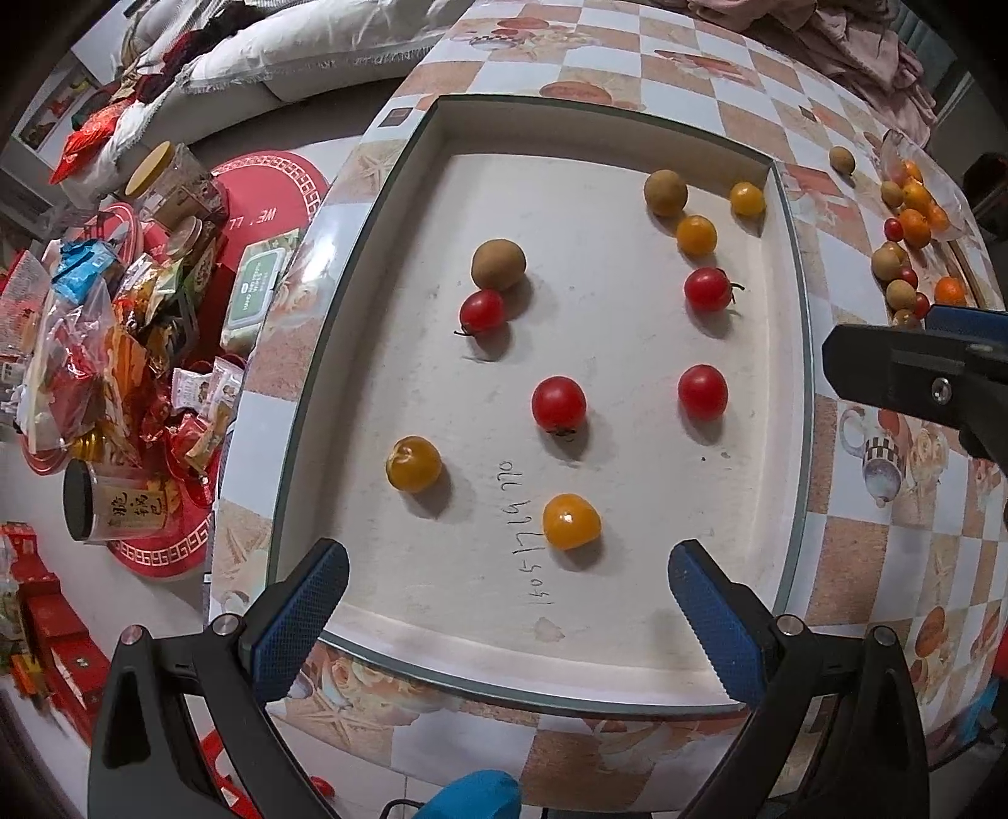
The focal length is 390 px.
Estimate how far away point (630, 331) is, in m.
0.167
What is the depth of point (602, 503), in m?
0.156
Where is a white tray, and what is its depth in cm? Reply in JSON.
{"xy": [439, 604], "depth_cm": 15.4}
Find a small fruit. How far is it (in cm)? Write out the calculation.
Location: (572, 521)
Edge pixels: (556, 495), (581, 545)
Size in the image = √((581 - 556)² + (545 - 495)²) = 56 px
Real size ≈ 2.1 cm
Distance = focal length × real size / size in the image = 390 × 2.1 / 56 = 14.6 cm
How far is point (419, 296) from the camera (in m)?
0.177
